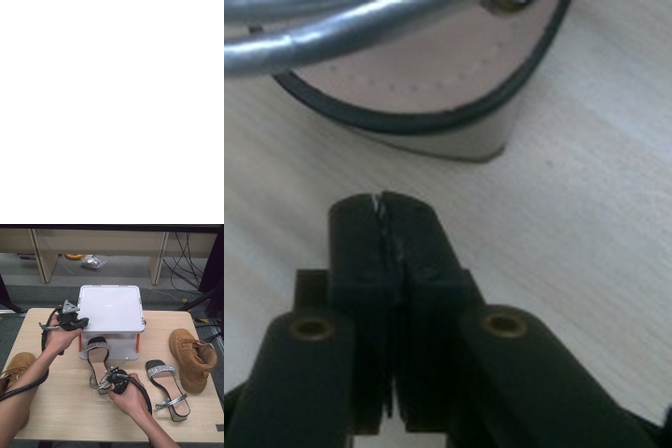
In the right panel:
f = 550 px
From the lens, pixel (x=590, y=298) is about 0.135 meters away.
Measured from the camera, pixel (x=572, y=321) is 0.135 meters away.
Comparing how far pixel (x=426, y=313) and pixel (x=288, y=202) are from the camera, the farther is pixel (x=288, y=202).
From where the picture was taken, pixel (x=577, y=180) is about 0.135 meters away.
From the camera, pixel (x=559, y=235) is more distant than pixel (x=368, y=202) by 0.035 meters.
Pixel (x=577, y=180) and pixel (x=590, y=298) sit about 0.027 meters from each other.
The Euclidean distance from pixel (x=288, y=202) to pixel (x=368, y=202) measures 0.042 meters.
